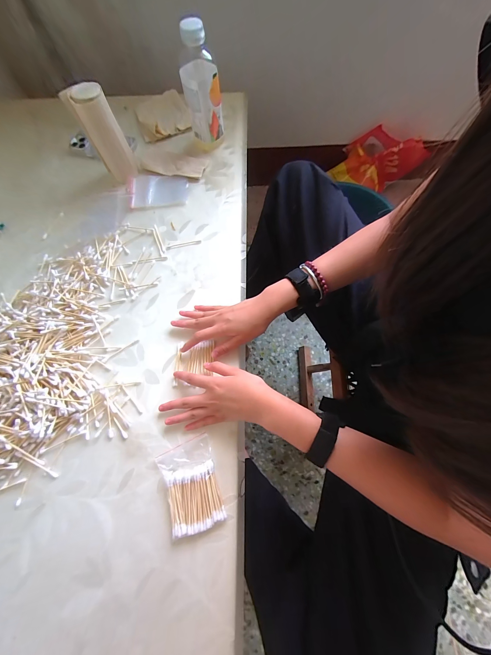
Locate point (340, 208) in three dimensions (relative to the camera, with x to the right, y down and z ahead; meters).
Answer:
(0.175, -0.219, 0.437)

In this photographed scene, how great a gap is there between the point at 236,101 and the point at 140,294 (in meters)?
0.519

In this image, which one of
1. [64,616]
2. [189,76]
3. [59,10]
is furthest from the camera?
[59,10]

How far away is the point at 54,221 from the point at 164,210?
0.224 metres

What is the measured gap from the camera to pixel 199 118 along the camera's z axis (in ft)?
1.523

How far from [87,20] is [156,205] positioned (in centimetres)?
47.1

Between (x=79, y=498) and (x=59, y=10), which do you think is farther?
(x=59, y=10)

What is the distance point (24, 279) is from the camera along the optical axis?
1.473 ft

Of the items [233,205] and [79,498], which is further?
[233,205]

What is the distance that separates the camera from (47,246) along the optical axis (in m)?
0.468

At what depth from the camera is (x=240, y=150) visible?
0.527 meters

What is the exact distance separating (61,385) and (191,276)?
0.884ft

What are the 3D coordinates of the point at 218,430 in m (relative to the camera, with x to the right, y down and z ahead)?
(-0.040, 0.151, 0.347)

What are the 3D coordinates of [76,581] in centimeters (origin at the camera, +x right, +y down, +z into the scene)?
(-21.3, 32.0, 30.0)

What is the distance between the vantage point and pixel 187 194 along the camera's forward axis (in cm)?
49.1

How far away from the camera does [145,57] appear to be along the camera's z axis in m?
0.664

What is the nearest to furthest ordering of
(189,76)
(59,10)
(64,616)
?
(64,616)
(189,76)
(59,10)

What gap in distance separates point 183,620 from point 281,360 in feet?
1.950

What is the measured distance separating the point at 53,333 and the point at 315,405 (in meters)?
0.676

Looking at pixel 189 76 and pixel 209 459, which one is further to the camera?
pixel 189 76

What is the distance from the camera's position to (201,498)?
31.5cm

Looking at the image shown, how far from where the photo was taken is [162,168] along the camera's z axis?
507 millimetres

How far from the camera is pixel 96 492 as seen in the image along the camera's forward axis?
33.1 cm
